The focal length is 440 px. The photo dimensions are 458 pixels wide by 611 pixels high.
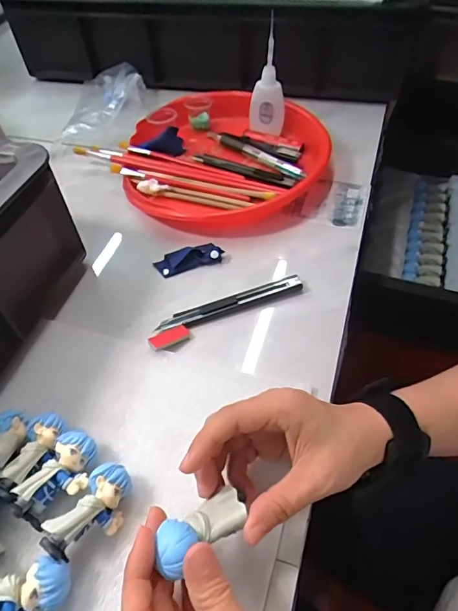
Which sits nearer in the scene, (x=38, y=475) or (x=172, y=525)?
(x=172, y=525)

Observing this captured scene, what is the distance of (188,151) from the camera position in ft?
1.854

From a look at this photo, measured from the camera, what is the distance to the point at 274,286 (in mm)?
407

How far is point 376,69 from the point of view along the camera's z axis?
0.643 m

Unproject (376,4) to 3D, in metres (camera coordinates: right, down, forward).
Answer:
(0.176, -0.361, 0.526)

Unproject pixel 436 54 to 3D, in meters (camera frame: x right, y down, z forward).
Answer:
(0.310, -0.375, 0.656)

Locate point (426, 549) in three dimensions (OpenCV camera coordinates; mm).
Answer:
(209, 258, 464)

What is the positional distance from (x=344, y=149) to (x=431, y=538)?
45.2 cm

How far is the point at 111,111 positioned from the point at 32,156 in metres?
0.241

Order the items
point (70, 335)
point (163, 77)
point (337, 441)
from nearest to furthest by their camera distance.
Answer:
point (337, 441), point (70, 335), point (163, 77)

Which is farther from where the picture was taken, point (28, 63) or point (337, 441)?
point (28, 63)

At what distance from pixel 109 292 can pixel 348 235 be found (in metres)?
0.250

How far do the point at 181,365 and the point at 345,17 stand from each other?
0.485 meters

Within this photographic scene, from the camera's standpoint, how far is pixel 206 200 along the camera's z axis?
497mm

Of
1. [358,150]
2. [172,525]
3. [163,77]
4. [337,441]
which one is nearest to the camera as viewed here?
[172,525]

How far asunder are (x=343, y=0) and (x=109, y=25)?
32.9cm

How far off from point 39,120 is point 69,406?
1.643ft

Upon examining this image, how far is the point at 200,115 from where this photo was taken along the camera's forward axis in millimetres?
582

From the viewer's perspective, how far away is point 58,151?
0.612 m

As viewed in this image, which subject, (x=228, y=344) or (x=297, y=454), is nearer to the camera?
(x=297, y=454)

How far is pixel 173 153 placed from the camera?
55.1 centimetres

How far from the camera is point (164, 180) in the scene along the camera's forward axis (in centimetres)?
50.8

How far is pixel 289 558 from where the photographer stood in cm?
27.7
